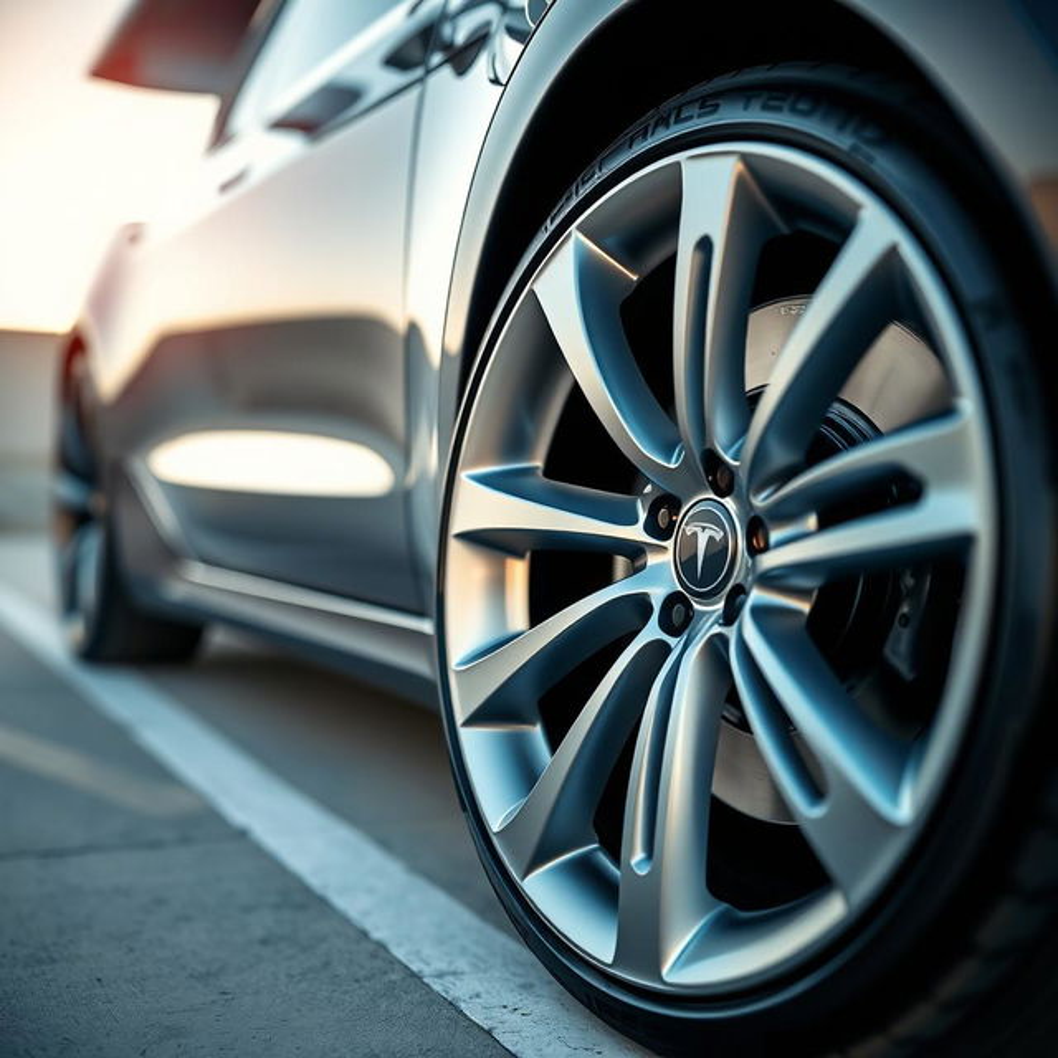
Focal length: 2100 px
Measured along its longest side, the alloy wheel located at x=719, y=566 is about 1.7 feet.
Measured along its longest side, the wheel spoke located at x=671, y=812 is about 0.7 feet.
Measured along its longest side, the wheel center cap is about 0.2 feet.
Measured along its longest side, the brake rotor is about 1.0 feet.
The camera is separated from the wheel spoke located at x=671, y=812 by 4.0 feet.
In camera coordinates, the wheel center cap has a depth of 4.1 feet.
